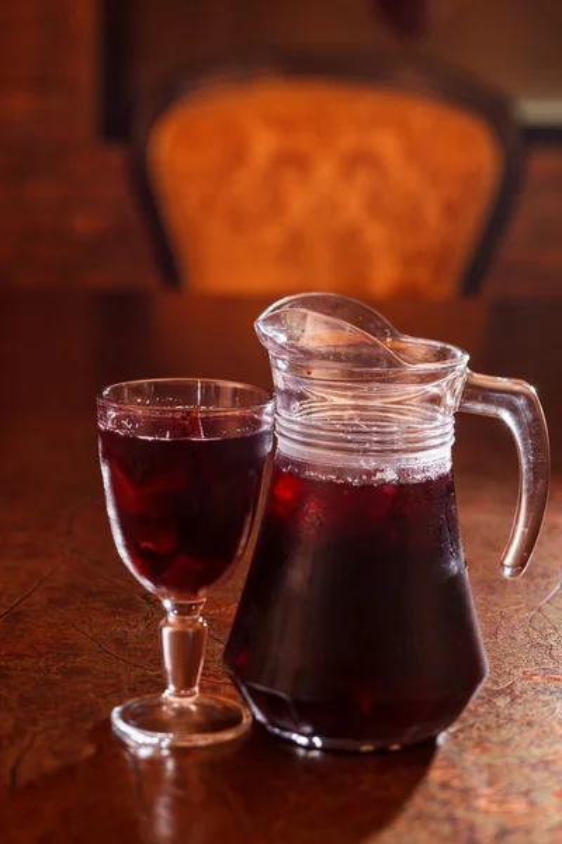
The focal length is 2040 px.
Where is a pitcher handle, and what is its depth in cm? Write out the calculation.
Location: (528, 455)
Endpoints: (505, 379), (524, 570)
Apparent size = sqrt((524 - 505)^2 + (570 - 379)^2) = 192 px
True size ≈ 8.5 cm
Distance from the camera = focal length * true size / apparent size = 2040 * 8.5 / 192 = 90.3 cm
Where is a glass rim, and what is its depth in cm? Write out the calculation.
Location: (186, 407)
Endpoints: (96, 397), (274, 397)
Apparent size = 274 - 96 = 178 px
True size ≈ 7.8 cm
Distance from the camera = focal length * true size / apparent size = 2040 * 7.8 / 178 = 89.4 cm
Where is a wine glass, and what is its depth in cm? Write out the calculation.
Location: (181, 528)
Endpoints: (179, 744), (184, 379)
Apparent size = sqrt((184 - 179)^2 + (744 - 379)^2) = 365 px
True size ≈ 15.8 cm
Distance from the camera = focal length * true size / apparent size = 2040 * 15.8 / 365 = 88.3 cm
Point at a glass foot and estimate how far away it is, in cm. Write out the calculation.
Location: (180, 720)
Endpoints: (111, 722), (250, 719)
Apparent size = sqrt((250 - 111)^2 + (722 - 719)^2) = 139 px
True size ≈ 6.0 cm
Distance from the camera = focal length * true size / apparent size = 2040 * 6.0 / 139 = 88.1 cm
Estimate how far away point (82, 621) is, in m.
1.017
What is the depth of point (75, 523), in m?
1.213
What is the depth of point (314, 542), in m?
0.860
